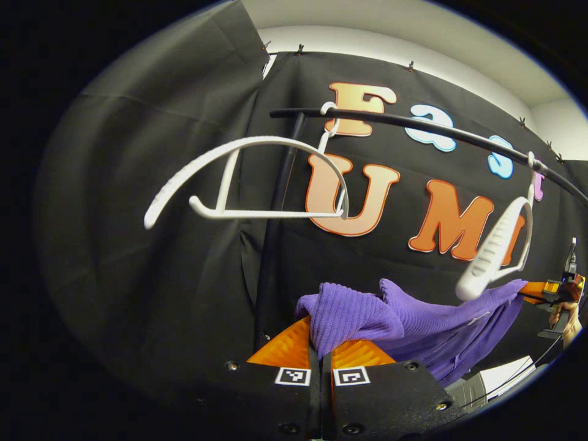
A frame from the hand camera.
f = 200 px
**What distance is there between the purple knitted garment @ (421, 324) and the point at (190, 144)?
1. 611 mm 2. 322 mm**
1

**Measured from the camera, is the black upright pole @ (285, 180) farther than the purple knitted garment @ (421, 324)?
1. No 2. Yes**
2

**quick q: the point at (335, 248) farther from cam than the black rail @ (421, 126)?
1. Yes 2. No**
1

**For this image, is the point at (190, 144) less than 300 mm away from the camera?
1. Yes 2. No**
2

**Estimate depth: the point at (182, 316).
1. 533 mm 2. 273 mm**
1

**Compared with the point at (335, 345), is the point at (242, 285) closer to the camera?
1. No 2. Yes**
1

